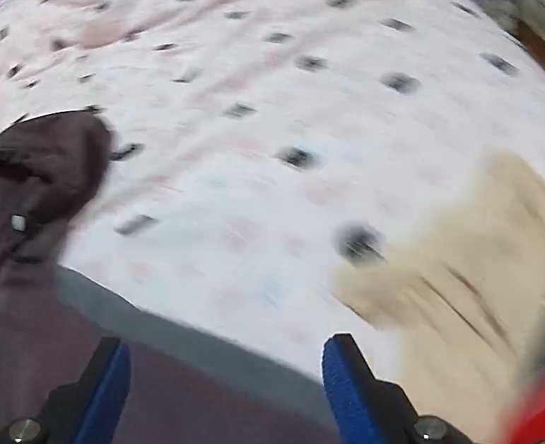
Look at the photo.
From the viewpoint of this photo, the surface at column 249, row 367 is 233 millimeters away.
The distance from the camera to the surface at column 187, row 76 exceeds that to the surface at column 268, row 294 by 255 millimeters.
Of the beige garment located at column 464, row 244 and the surface at column 540, row 150, the one nearer the lens is the beige garment located at column 464, row 244.
Seen from the camera, the surface at column 91, row 325 lies at a depth of 272 millimeters.
The camera's distance to the surface at column 104, row 394 comes out to 87 millimeters.
The estimated distance from the surface at column 540, row 150 to the beige garment located at column 464, row 244 is 144 millimeters.
